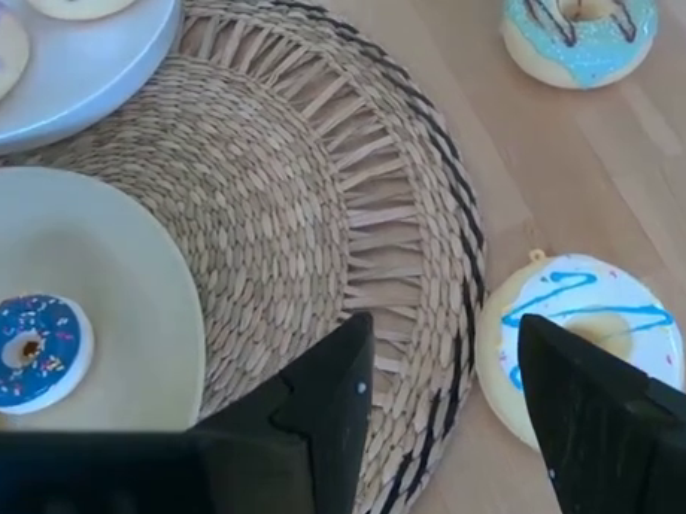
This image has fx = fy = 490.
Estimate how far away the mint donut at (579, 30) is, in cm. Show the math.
Real span: about 7.5 cm
Edge pixels: (506, 44), (650, 44)
Apparent span = 650 - 506 = 144 px
Depth = focal length * real span / apparent span = 490 * 7.5 / 144 = 25.5 cm
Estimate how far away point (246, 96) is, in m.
0.272
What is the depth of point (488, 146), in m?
0.259
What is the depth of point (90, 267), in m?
0.226
